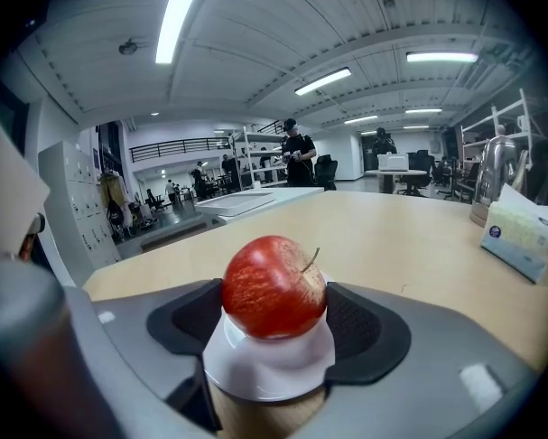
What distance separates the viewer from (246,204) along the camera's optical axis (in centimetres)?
49.1

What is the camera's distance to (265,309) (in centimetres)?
6.9

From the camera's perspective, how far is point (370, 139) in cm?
422.0

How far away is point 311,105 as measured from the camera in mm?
3344

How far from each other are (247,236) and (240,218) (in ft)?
0.556

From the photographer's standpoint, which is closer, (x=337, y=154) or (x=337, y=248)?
(x=337, y=248)

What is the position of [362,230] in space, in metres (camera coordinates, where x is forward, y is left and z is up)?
(0.249, -0.179, -0.023)

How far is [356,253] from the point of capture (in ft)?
0.627

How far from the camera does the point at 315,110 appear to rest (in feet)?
11.304

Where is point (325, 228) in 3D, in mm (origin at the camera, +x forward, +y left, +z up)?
(287, -112, -21)

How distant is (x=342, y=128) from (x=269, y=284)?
606.5 cm

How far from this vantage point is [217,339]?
0.358ft

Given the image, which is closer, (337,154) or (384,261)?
(384,261)

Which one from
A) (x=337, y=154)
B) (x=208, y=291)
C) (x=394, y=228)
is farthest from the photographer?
(x=337, y=154)

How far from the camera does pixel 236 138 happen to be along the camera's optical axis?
2884 millimetres

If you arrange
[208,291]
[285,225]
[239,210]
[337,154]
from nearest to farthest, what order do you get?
[208,291], [285,225], [239,210], [337,154]

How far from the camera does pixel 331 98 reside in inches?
112.91

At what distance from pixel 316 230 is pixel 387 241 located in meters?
0.140

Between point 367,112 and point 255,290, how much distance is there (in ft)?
20.180

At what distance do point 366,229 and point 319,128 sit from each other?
5795mm

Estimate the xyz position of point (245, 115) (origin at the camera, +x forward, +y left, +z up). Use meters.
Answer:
(3.233, 0.814, 2.924)

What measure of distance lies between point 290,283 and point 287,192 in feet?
2.452
